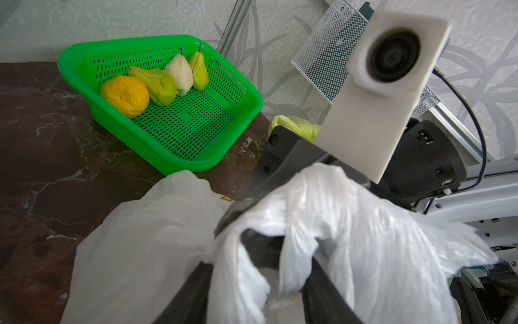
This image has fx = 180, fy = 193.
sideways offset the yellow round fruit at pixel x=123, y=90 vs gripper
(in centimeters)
The left/right gap between the gripper fingers and the yellow round fruit at pixel x=123, y=90 measures 23.5 centimeters to the left.
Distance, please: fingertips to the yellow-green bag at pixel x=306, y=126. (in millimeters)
Straight-line range from the fingertips to the yellow-green bag at pixel x=306, y=126: 412 millimeters.
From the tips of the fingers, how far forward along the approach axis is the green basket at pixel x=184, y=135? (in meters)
To be level with the green basket at pixel x=184, y=135, the gripper must still advance 0.333 meters.
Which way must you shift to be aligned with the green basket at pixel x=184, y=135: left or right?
Relative to my fingers, the green basket at pixel x=184, y=135 is on my left.
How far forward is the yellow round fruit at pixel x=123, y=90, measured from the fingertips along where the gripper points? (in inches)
Along the tool axis, the yellow round fruit at pixel x=123, y=90 sits beyond the tool tip by 10.7 inches.
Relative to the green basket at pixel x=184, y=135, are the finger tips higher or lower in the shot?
The finger tips are lower in the shot.
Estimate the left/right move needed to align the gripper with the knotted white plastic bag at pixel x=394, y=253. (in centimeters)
The side offset from the fingertips to the knotted white plastic bag at pixel x=394, y=253 works out to 4.9 centimeters to the right.
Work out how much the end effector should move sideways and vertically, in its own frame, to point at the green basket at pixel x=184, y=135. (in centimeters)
To center the green basket at pixel x=184, y=135 on the tool axis, the gripper moves 16.7 centimeters to the left and 5.1 centimeters down.
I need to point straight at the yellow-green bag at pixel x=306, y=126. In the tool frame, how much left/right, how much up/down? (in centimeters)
In the gripper frame, pointing the fingers straight at the yellow-green bag at pixel x=306, y=126 calls for a shift of 12.5 centimeters to the right and 4.8 centimeters down.
